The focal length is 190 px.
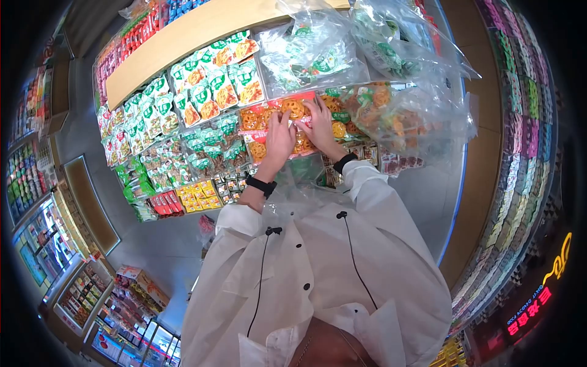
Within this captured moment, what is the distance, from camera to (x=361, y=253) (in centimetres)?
27.3

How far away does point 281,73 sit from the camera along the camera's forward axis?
0.410 meters

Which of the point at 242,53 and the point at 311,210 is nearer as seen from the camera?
the point at 242,53

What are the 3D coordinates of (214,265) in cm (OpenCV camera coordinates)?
(-14.1, 14.9, 29.7)

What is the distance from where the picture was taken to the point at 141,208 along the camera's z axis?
3.143 feet

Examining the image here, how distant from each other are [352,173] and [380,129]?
170mm

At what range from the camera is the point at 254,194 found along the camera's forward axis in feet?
1.414

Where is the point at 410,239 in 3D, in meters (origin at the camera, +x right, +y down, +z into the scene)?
(0.216, 0.102, 0.277)

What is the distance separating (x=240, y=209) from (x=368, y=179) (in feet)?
0.995

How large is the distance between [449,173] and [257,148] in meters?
1.808

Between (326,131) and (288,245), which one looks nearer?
(288,245)

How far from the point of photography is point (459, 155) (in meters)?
1.279

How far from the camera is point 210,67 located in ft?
1.314

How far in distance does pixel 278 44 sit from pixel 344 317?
1.758 feet

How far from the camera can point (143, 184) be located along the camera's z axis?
756 millimetres

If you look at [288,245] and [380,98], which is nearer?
[288,245]

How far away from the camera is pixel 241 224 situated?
0.378 m

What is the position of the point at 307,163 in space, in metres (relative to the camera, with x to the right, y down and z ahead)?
(0.068, -0.086, 0.795)

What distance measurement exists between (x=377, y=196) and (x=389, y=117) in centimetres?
24.4

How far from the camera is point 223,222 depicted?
38.2cm

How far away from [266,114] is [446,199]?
2.007 meters
